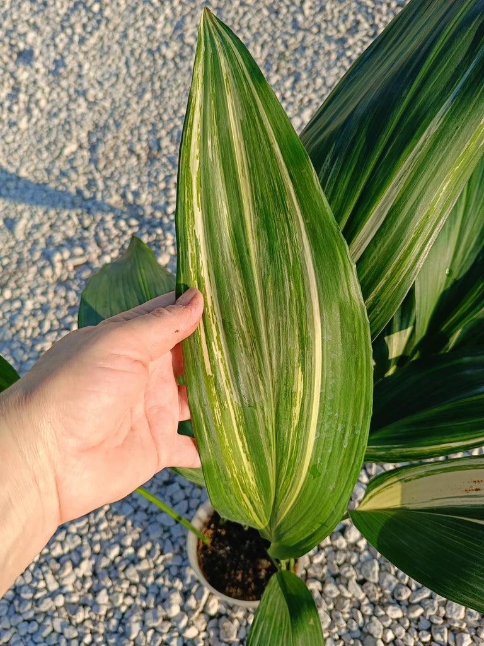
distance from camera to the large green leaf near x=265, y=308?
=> 554 mm
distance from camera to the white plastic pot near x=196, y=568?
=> 833 mm
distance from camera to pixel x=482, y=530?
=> 593 mm
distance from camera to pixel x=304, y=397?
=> 558 mm
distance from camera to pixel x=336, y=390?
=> 554 mm
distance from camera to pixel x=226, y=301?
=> 556 mm
